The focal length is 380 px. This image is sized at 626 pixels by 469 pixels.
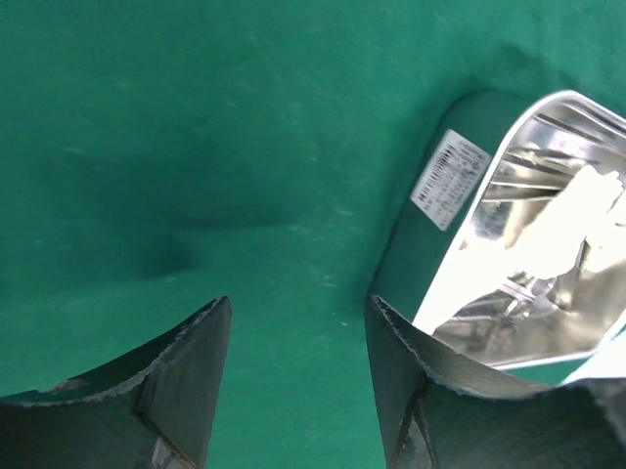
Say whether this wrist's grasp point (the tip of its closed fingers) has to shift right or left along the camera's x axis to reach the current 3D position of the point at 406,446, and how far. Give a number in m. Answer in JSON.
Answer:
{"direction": "right", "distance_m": 0.030}

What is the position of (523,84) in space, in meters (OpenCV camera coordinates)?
(0.107, -0.081, 0.198)

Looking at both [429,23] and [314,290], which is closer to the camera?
[429,23]

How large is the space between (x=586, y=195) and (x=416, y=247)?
0.456 ft

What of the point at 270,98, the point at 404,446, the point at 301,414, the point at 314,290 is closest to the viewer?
the point at 404,446

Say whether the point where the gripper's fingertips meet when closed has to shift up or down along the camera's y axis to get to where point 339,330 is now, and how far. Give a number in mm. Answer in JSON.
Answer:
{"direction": "down", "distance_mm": 31}

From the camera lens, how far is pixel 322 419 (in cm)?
26.6

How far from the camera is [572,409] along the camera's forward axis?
0.04 metres

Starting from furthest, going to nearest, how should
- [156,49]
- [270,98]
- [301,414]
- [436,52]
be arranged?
1. [301,414]
2. [436,52]
3. [270,98]
4. [156,49]

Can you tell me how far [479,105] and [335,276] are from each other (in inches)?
4.26

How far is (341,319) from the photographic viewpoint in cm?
22.4

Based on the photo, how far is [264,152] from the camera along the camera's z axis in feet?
0.51

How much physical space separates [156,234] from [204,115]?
5.1 cm

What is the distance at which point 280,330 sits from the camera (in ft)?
0.68

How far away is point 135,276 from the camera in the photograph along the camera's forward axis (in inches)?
6.15

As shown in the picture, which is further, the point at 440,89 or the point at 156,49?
the point at 440,89

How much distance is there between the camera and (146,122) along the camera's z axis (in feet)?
0.43

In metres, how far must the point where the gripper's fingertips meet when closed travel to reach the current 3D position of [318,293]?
0.06

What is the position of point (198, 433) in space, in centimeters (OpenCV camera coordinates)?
(-3.5, 5.6, 10.8)

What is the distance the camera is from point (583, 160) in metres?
0.25

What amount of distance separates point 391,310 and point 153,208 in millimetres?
97

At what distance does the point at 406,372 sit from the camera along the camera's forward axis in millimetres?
92

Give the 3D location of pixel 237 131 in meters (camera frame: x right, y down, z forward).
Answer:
(-0.032, -0.041, 0.146)

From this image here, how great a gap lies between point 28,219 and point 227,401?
0.14 metres

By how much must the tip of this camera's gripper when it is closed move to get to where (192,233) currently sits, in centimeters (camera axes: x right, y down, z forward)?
(-4.5, -2.6, 1.0)

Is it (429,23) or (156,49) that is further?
(429,23)

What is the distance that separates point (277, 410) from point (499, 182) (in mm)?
197
